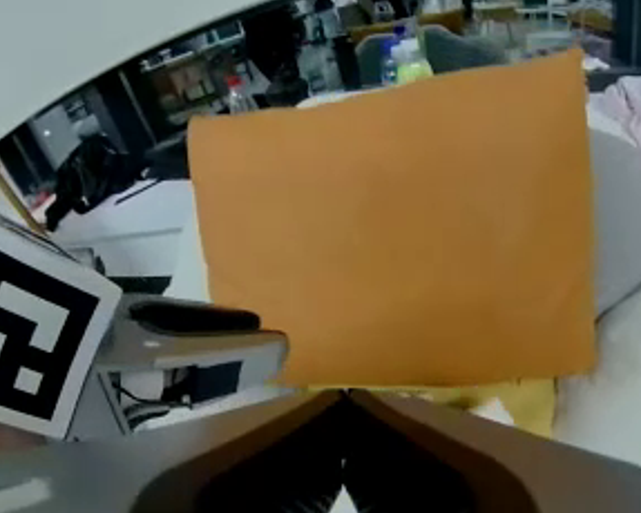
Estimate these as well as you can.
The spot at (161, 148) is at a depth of 111.2 centimeters.
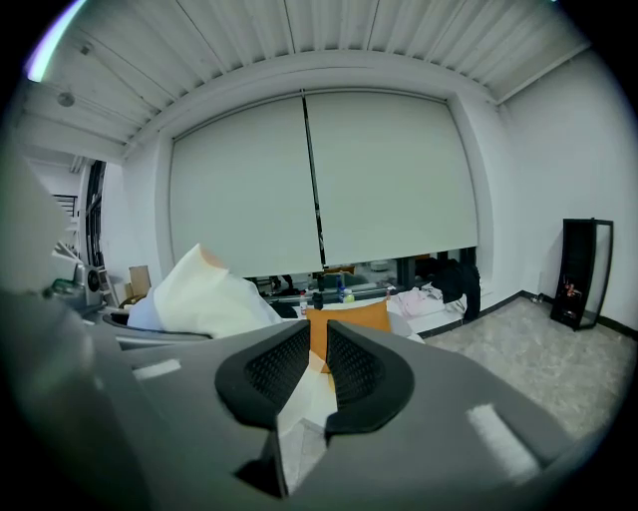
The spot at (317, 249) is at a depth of 126.7 centimeters.
